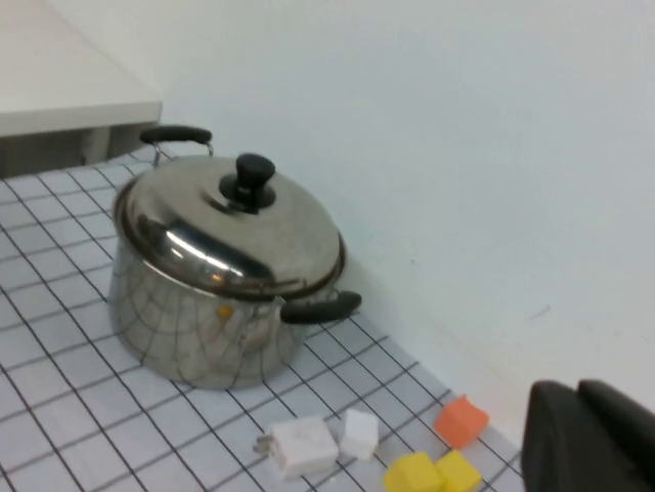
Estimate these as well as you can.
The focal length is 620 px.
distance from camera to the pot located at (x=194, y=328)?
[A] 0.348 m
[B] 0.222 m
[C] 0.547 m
C
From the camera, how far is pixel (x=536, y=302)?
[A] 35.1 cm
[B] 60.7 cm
B
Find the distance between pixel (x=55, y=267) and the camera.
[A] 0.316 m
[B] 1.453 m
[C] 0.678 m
C
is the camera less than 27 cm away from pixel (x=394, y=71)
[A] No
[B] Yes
A
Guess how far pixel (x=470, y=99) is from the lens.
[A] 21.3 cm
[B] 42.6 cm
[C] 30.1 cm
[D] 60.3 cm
D
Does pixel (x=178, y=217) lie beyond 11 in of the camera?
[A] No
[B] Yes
B
